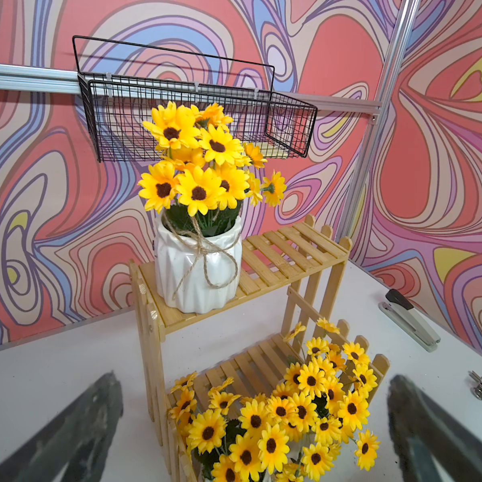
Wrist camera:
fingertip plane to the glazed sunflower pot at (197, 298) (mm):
144
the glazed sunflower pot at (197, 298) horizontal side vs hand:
left
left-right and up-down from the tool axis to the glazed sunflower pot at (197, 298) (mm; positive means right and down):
[-49, 79]
